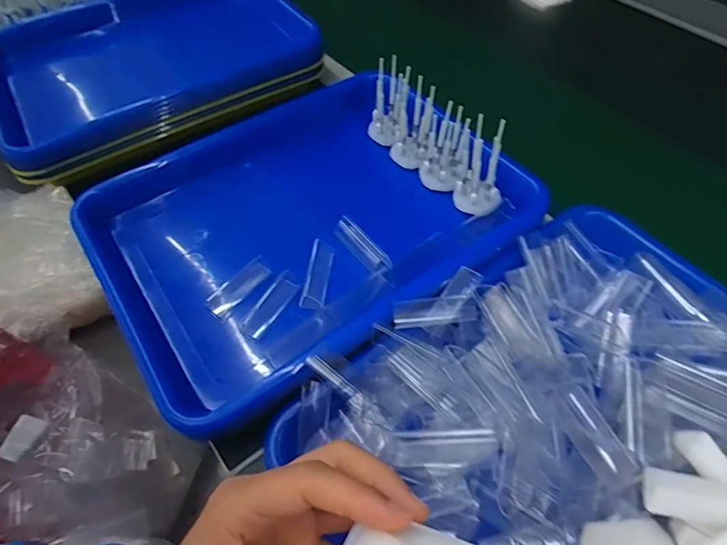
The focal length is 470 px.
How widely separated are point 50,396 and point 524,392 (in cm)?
71.6

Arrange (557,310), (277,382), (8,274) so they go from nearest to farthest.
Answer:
(277,382)
(557,310)
(8,274)

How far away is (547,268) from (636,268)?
0.06 meters

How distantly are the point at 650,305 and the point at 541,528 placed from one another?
17.3cm

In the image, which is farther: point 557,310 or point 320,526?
point 557,310

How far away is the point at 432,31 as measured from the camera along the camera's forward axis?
1.58 m

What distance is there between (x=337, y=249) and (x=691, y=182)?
1.514ft

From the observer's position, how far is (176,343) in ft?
1.12

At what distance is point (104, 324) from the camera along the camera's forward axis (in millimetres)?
1012

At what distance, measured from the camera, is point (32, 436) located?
0.68 m

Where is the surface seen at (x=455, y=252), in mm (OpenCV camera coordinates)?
(71, -16, 368)

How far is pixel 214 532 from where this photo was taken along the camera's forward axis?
0.654ft

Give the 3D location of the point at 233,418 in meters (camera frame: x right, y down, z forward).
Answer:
(-0.080, 0.091, 0.293)

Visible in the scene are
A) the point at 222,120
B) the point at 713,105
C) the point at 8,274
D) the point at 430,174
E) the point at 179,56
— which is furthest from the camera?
the point at 8,274

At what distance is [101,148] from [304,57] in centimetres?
22.5

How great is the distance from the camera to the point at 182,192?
0.42 meters

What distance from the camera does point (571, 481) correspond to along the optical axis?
0.27 metres

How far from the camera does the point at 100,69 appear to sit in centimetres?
58.8

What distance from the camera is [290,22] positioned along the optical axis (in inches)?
31.16

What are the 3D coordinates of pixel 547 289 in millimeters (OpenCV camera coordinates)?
(135, 12, 349)

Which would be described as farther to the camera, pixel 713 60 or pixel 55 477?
pixel 55 477

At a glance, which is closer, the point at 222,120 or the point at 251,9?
the point at 222,120

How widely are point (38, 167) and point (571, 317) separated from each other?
0.45m
